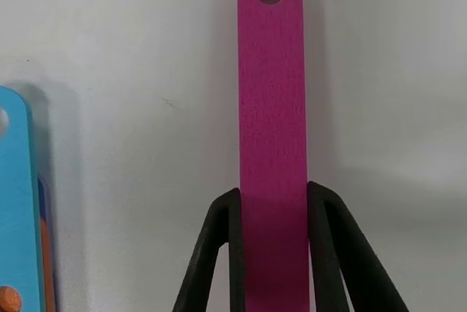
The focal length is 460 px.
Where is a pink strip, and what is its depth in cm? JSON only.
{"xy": [271, 22], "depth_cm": 12.2}
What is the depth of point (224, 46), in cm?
13.2
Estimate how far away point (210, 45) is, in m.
0.13
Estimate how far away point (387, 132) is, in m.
0.13
